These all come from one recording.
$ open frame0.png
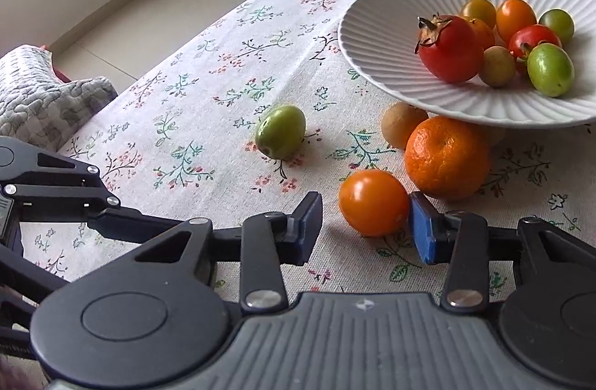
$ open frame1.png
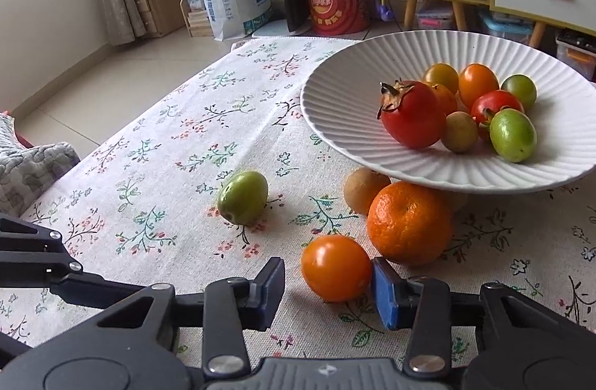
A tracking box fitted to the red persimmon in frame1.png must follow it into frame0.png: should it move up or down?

up

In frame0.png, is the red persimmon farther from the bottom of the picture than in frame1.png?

yes

